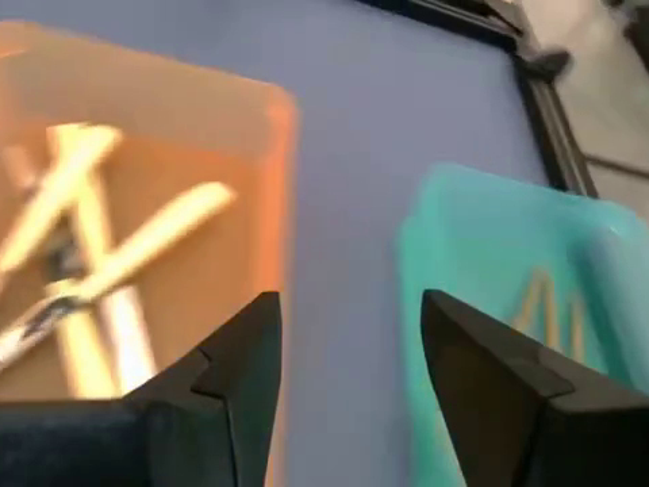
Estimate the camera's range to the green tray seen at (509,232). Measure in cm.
36.5 centimeters

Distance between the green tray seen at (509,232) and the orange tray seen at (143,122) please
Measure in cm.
29.5 centimeters

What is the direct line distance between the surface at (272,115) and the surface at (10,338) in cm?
20.2 centimeters

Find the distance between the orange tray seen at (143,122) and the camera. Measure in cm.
30.2 centimeters

